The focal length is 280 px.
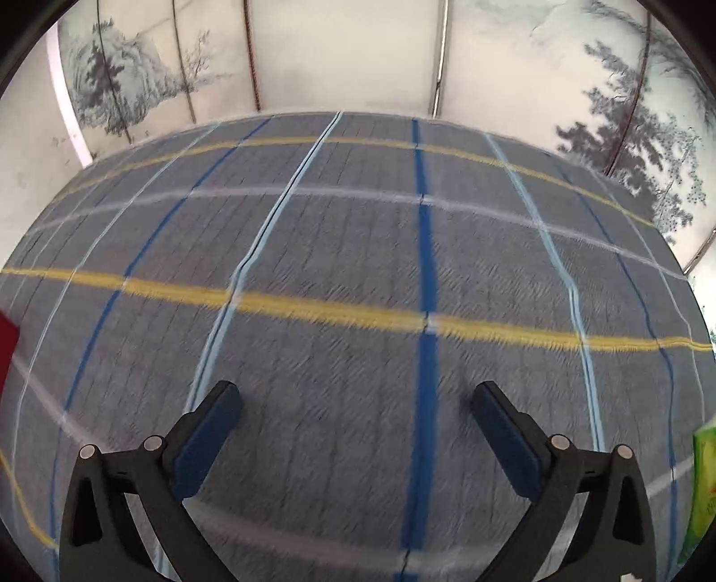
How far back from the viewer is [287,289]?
0.143m

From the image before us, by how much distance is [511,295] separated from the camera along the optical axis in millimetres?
141

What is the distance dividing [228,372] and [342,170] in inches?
7.20

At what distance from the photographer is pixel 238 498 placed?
8.3 cm

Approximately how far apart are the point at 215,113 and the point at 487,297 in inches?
42.24

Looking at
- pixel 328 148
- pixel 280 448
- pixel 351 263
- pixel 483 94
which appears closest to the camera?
pixel 280 448

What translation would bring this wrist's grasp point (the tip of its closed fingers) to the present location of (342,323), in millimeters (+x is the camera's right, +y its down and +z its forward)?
(-8, -28, 2)

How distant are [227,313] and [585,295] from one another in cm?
22.7

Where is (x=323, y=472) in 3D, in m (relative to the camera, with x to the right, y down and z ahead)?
(-0.013, 0.065, 0.092)

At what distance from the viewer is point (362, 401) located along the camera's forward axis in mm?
109

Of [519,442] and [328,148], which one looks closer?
[519,442]

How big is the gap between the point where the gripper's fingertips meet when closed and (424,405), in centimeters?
3.5

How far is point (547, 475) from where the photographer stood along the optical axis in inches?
2.00

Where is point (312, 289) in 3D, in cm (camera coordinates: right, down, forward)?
(-2.3, -0.8, 14.2)

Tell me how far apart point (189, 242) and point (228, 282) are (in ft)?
0.196

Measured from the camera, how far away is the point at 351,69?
502mm

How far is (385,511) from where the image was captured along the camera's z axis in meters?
0.083

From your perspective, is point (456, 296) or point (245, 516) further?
point (456, 296)

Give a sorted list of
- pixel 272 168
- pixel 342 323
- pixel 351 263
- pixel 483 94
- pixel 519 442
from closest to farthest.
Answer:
pixel 519 442, pixel 342 323, pixel 351 263, pixel 272 168, pixel 483 94

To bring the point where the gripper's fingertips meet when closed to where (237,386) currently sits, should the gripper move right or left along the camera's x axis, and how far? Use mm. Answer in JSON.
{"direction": "left", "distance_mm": 54}

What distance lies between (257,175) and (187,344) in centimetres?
16.4

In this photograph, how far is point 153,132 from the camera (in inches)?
33.10

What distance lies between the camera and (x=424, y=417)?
4.12 inches

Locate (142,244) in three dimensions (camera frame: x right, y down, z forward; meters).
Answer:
(-0.173, -0.049, 0.170)

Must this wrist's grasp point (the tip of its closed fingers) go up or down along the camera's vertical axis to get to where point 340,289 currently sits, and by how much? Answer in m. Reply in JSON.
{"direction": "up", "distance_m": 0.045}

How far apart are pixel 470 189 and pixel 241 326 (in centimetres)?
20.2

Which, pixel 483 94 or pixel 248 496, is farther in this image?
pixel 483 94
